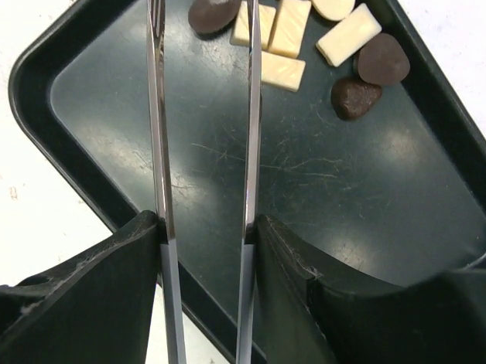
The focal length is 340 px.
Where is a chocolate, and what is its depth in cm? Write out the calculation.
Position in the image: (382, 66)
Endpoints: (365, 45), (400, 81)
Apparent size = sqrt((400 - 365)**2 + (81 - 45)**2) = 50 px
Actual size ~ 3.3 cm
Distance from the camera = focal length * actual size / apparent size = 340 * 3.3 / 50 = 22.4 cm
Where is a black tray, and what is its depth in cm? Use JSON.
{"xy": [387, 185], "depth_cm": 25.3}
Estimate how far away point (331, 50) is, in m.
0.219
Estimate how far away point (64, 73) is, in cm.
24.3
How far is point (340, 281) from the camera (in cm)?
7.1
